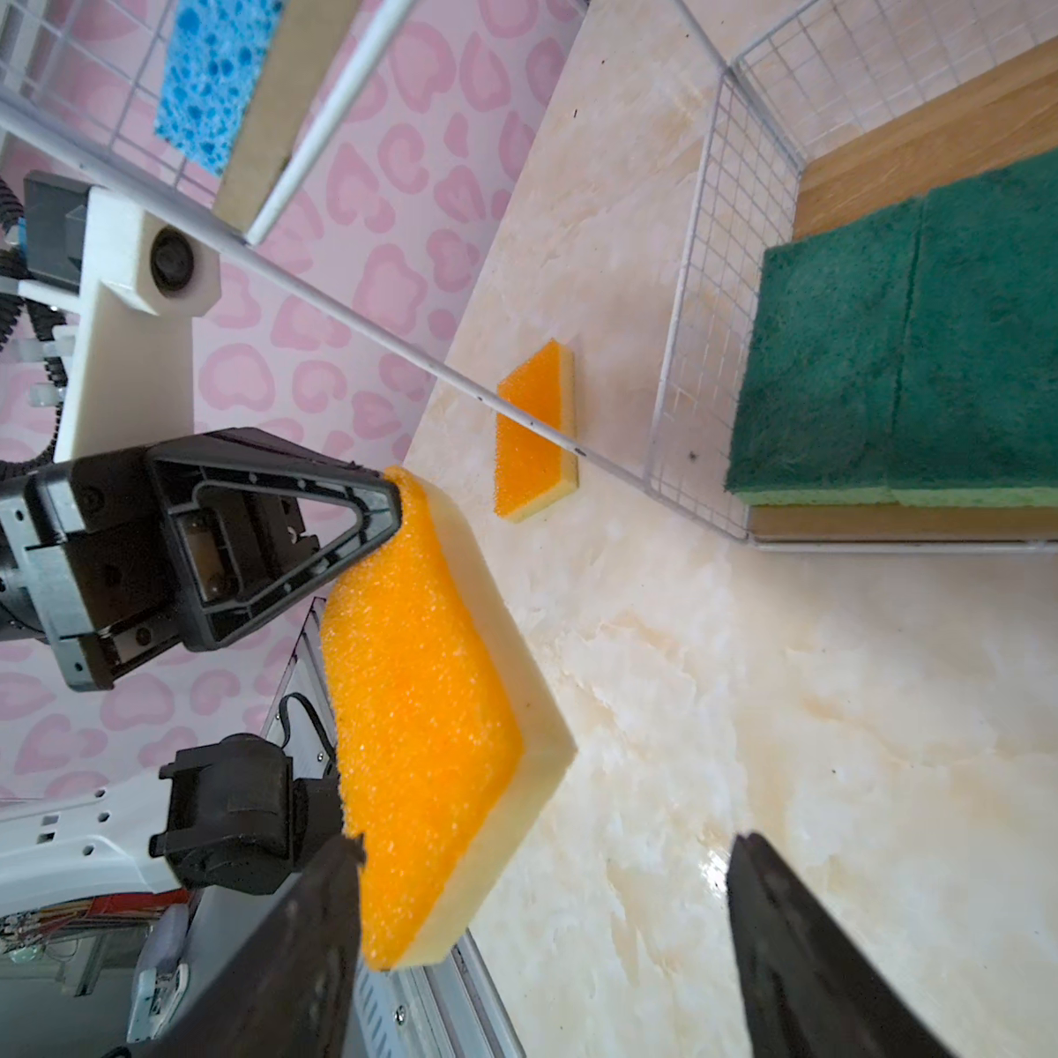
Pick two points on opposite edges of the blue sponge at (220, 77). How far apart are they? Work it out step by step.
Actual size ≈ 1.7 cm
Opposite edges: (166, 59), (253, 89)
Size in pixels = sqrt((253 - 166)^2 + (89 - 59)^2) = 92 px
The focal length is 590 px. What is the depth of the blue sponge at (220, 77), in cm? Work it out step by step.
Distance = focal length * actual size / size in pixels = 590 * 1.7 / 92 = 10.9 cm
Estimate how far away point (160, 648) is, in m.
0.199
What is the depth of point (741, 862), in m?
0.087
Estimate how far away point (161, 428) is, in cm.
21.0
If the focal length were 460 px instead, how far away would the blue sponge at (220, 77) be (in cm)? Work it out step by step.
Distance = focal length * actual size / size in pixels = 460 * 1.7 / 92 = 8.5 cm
